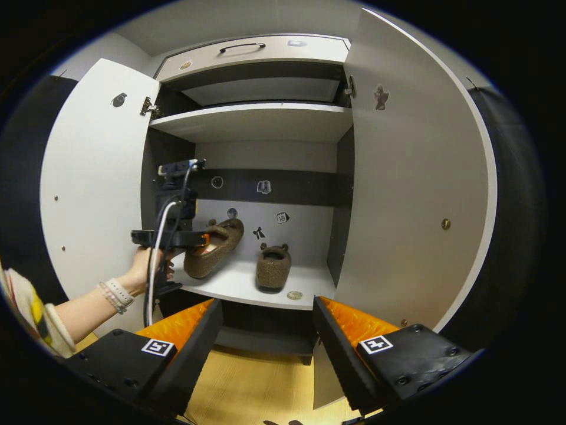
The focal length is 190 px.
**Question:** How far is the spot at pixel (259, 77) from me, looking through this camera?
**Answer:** 16 inches or so.

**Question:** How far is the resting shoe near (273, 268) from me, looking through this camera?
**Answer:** 16 inches or so.

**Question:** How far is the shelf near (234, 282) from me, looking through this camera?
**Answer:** 17 inches or so.

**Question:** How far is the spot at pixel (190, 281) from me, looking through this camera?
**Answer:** 16 inches or so.

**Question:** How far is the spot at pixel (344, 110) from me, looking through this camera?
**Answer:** 13 inches or so.

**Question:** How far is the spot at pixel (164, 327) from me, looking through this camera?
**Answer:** 3 inches or so.

